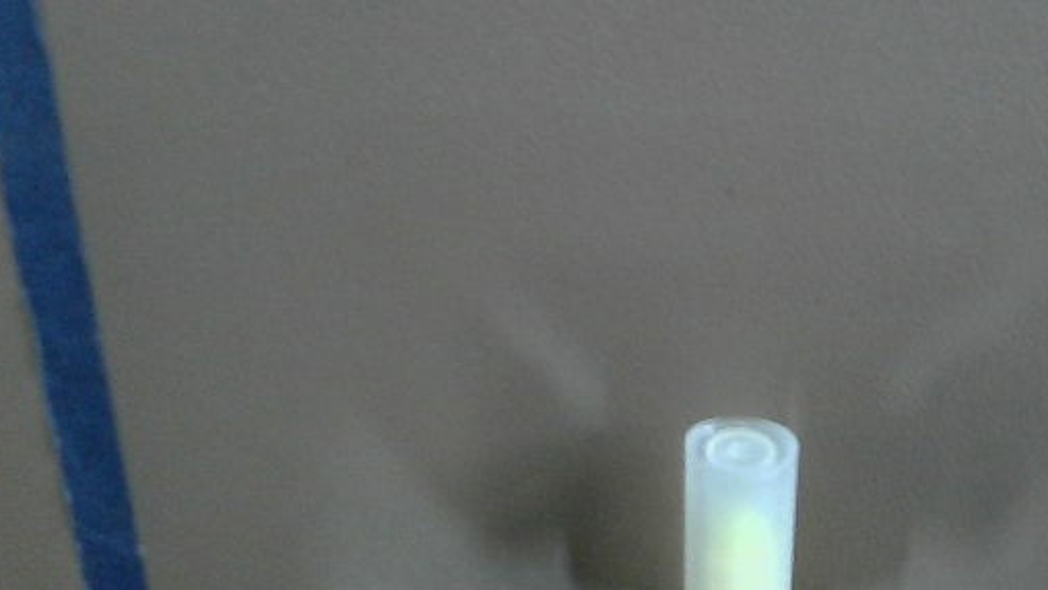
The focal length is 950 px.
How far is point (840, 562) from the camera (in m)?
0.153
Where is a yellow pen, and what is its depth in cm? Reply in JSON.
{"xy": [739, 572], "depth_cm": 13.7}
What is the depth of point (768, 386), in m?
0.144
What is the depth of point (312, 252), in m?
0.137
